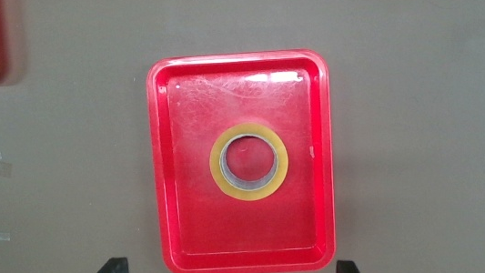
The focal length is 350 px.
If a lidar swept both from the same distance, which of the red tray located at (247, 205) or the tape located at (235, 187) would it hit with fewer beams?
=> the tape
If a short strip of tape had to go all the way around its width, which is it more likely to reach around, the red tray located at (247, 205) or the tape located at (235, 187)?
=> the tape
